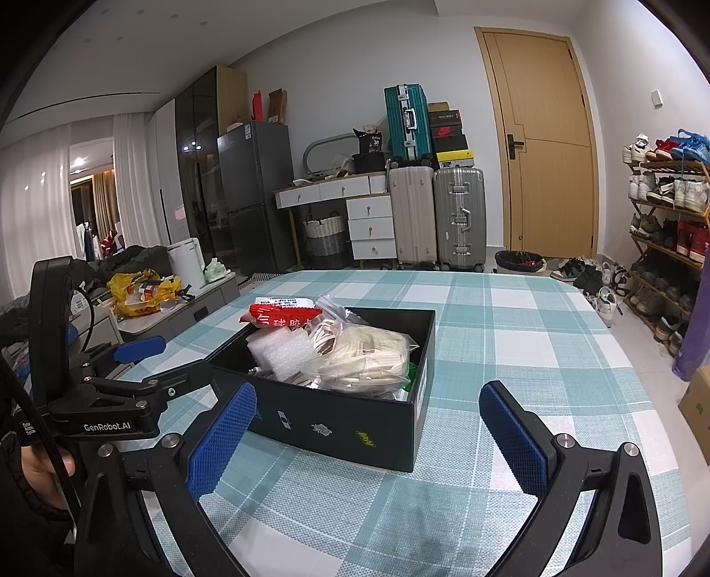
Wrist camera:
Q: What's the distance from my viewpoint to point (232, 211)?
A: 2.346 m
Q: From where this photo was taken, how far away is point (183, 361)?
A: 0.341 m
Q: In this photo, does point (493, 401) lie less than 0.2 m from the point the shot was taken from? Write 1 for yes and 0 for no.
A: 1
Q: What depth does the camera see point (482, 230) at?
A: 1.797 m
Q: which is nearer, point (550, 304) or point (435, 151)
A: Point (550, 304)
